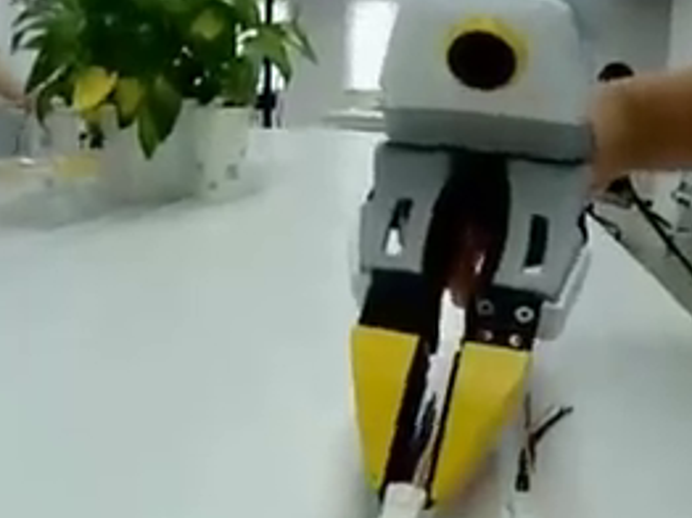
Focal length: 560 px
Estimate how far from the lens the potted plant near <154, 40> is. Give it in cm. 57.9 centimetres
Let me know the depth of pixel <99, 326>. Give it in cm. 31.6 centimetres
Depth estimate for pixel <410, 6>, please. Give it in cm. 17.6 centimetres
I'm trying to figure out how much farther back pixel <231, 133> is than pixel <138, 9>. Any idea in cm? 9.1 centimetres
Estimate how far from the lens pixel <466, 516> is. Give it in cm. 17.4 centimetres
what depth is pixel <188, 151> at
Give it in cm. 64.1 centimetres
